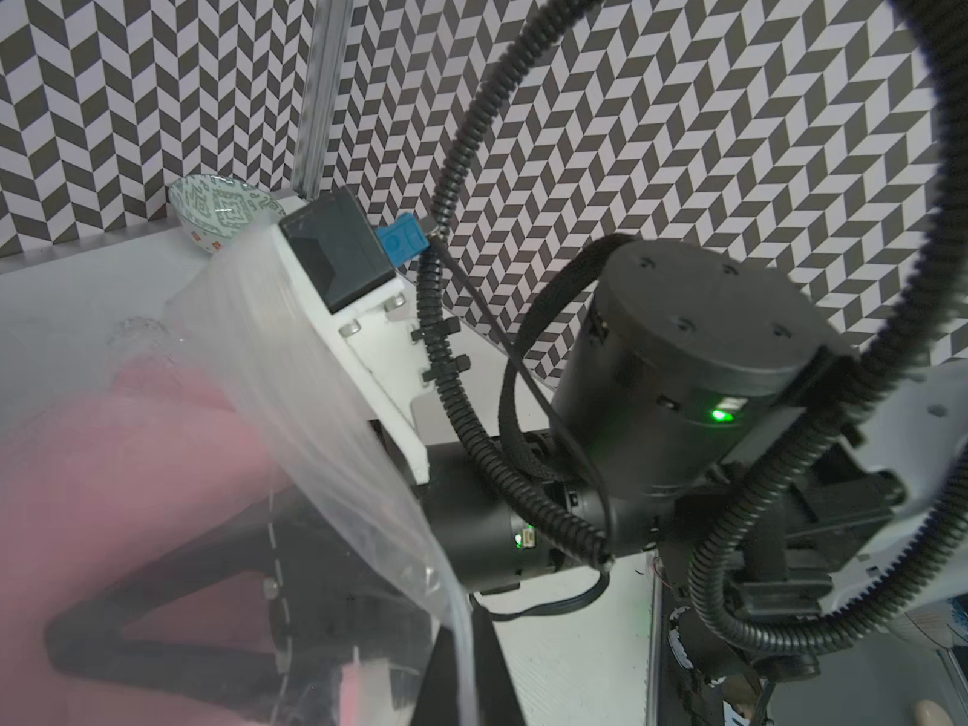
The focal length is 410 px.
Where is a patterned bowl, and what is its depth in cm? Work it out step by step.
Pixel: (216, 208)
Edge pixels: (180, 224), (253, 186)
Apparent size = sqrt((253 - 180)**2 + (224 - 186)**2) = 82 px
Real size ~ 10.4 cm
Distance = focal length * real size / apparent size = 410 * 10.4 / 82 = 52.0 cm
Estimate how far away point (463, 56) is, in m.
0.54
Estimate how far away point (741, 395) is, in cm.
10.4
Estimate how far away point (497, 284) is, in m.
0.67
